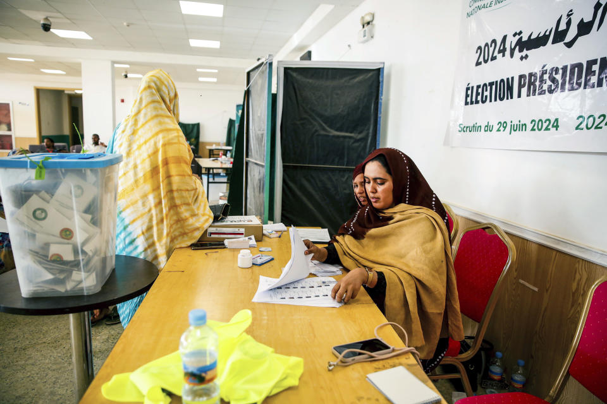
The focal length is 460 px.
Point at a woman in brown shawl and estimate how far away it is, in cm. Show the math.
Position in the image: (399, 254)
Edge pixels: (371, 154), (434, 366)
Apparent span = sqrt((434 - 371)**2 + (366 - 154)**2) = 221 px
Actual span ~ 87.2 cm
Depth = focal length * actual span / apparent span = 460 * 87.2 / 221 = 181.5 cm
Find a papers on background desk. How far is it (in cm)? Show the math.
Position in the image: (296, 281)
Edge pixels: (260, 276), (341, 303)
Apparent span = sqrt((341 - 260)**2 + (303 - 276)**2) = 85 px
Actual span ~ 31.4 cm
Depth = focal length * actual span / apparent span = 460 * 31.4 / 85 = 169.9 cm
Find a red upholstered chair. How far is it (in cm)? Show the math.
Position in the image: (477, 287)
Edge pixels: (466, 393), (490, 223)
Apparent span = sqrt((490 - 466)**2 + (393 - 223)**2) = 172 px
Actual span ~ 77.7 cm
Depth = focal length * actual span / apparent span = 460 * 77.7 / 172 = 207.8 cm
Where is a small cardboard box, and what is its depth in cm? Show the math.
Position in the image: (234, 228)
Edge pixels: (202, 233), (262, 225)
Apparent span = sqrt((262 - 202)**2 + (233 - 225)**2) = 61 px
Actual span ~ 29.7 cm
Depth = focal length * actual span / apparent span = 460 * 29.7 / 61 = 224.0 cm
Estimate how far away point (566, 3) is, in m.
1.912
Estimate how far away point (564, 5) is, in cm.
192.3
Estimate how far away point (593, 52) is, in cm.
180.4
